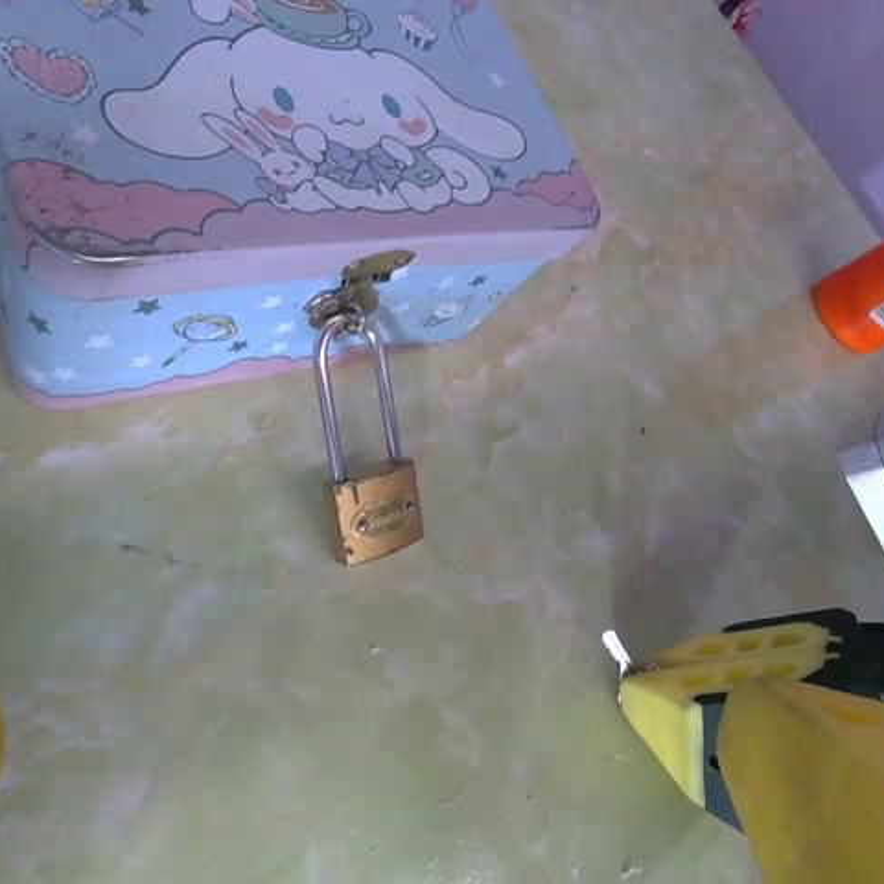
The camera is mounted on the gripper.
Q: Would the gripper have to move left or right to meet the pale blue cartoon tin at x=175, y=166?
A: left
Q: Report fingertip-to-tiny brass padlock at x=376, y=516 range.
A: around 0.121 meters
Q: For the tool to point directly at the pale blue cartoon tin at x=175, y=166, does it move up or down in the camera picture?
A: up
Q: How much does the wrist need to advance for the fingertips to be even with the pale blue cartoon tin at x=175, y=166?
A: around 0.101 meters
